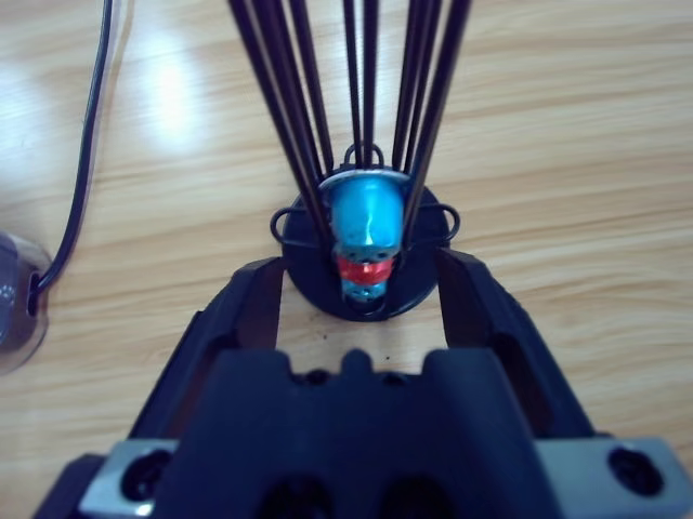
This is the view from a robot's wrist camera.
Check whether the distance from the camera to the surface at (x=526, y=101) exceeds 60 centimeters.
no
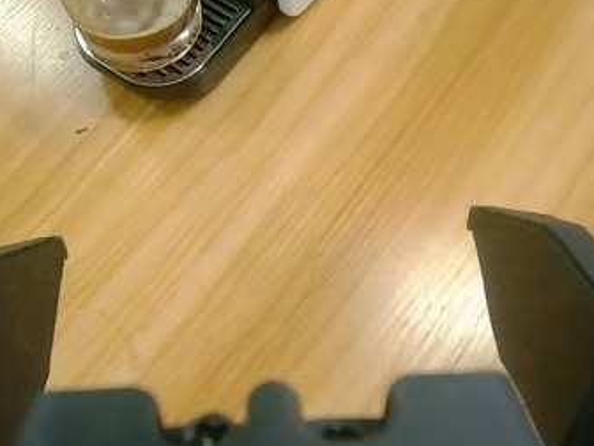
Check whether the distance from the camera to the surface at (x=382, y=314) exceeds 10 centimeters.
yes
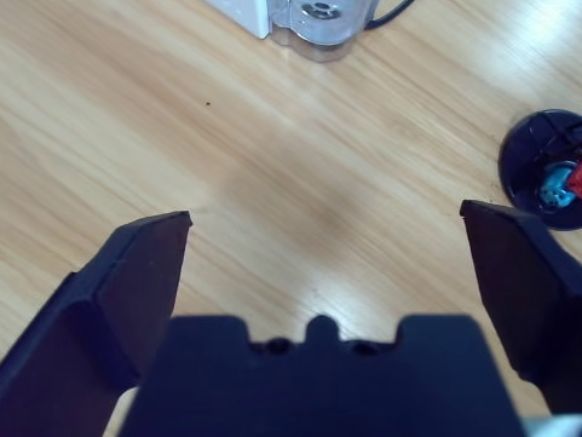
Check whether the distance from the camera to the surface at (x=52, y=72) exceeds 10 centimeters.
yes
